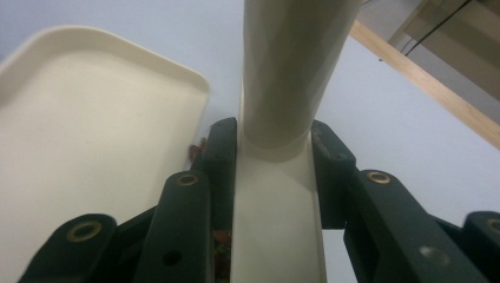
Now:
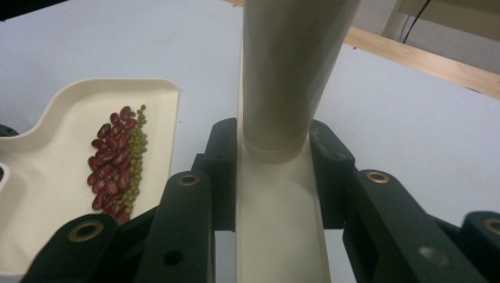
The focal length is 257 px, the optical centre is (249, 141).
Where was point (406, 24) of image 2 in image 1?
[408, 43]
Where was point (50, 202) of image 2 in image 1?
out of view
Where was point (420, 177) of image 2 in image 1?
hidden
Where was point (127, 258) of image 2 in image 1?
on the gripper
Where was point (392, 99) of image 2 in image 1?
[410, 128]
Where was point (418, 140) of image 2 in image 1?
[429, 180]
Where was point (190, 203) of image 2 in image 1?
on the gripper
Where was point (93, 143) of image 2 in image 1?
moved
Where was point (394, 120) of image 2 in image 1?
[409, 152]
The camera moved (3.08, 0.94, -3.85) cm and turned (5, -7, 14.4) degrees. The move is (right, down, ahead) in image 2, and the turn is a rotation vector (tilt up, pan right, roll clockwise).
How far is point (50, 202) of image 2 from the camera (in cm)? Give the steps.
Match in image 1: out of view, so can't triangulate
Depth: about 18.2 cm
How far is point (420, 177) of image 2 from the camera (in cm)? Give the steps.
Match in image 1: hidden, so can't triangulate
Depth: about 21.1 cm
